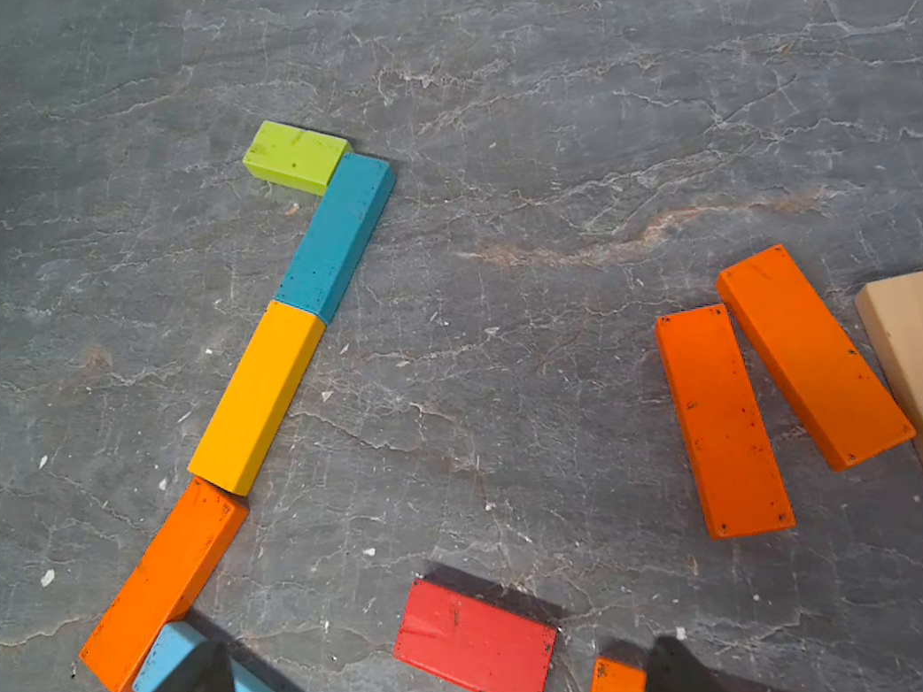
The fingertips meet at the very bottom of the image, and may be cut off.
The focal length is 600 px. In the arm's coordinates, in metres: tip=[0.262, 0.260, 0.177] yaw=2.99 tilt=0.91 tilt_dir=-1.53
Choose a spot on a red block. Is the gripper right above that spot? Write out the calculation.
Red block: pixel (463, 640)
Going straight down, the gripper lands at: (531, 659)
Offset right in the image: about -0.027 m
Offset up in the image: about 0.006 m
Image right, in the arm's axes = (cos(yaw), sin(yaw)) = (cos(2.99), sin(2.99)) = (-0.989, 0.151)
Image up, in the arm's axes = (-sin(yaw), cos(yaw)) = (-0.151, -0.989)
Move = offset right * image right + offset up * image up = -0.027 * (-0.989, 0.151) + 0.006 * (-0.151, -0.989) = (0.026, -0.010) m
Target = tip + move = (0.262, 0.260) + (0.026, -0.010) = (0.288, 0.250) m
Length of the move = sqrt(0.026^2 + (-0.010)^2) = 0.028 m
Lined up (within 0.02 m)? 0.028 >= 0.02, so no
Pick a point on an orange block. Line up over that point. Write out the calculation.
Orange block: pixel (203, 522)
Going straight down, the gripper lands at: (531, 659)
Offset right in the image: about -0.153 m
Offset up in the image: about 0.052 m
Image right, in the arm's axes = (cos(yaw), sin(yaw)) = (cos(2.99), sin(2.99)) = (-0.989, 0.151)
Image up, in the arm's axes = (-sin(yaw), cos(yaw)) = (-0.151, -0.989)
Move = offset right * image right + offset up * image up = -0.153 * (-0.989, 0.151) + 0.052 * (-0.151, -0.989) = (0.143, -0.075) m
Target = tip + move = (0.262, 0.260) + (0.143, -0.075) = (0.405, 0.185) m
Length of the move = sqrt(0.143^2 + (-0.075)^2) = 0.161 m
Already lined up (within 0.02 m)? 0.161 >= 0.02, so no
